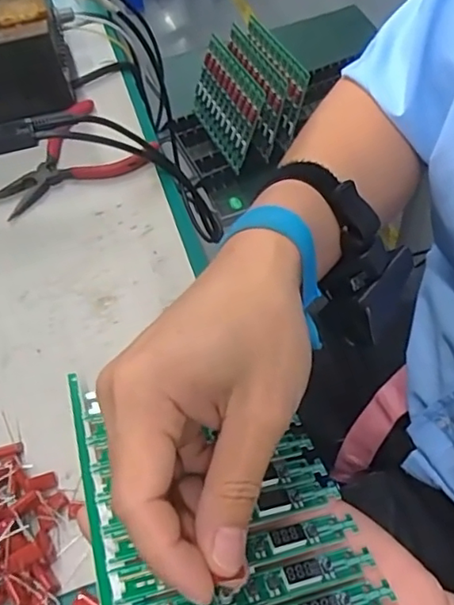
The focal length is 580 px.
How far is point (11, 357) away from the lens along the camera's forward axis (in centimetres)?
36.7

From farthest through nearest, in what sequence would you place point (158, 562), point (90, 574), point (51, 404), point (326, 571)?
point (51, 404), point (90, 574), point (326, 571), point (158, 562)

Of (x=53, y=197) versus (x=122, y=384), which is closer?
(x=122, y=384)

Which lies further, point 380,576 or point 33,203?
point 33,203

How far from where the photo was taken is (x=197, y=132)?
84.7 cm

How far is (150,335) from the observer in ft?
0.75

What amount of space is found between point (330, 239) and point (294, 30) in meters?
0.82

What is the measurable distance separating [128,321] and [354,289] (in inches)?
5.80

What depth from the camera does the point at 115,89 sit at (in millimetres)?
518

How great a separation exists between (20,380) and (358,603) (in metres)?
0.23

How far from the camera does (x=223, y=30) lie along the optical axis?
6.573ft

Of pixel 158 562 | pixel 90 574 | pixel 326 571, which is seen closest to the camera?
pixel 158 562

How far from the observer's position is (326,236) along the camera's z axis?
0.31m

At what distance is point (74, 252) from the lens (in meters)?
0.41

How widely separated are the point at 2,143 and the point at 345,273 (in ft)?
0.80

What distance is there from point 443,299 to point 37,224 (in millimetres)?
306

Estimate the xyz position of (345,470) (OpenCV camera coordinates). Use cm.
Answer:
(12.1, 17.2, 59.4)

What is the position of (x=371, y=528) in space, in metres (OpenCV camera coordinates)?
(0.068, 0.106, 0.272)

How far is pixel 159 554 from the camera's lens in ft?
0.68

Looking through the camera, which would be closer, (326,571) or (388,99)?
(326,571)

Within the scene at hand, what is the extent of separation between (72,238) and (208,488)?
0.804 feet

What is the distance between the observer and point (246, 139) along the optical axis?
751 millimetres

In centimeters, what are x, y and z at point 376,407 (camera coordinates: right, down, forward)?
(13.4, 9.4, 51.5)
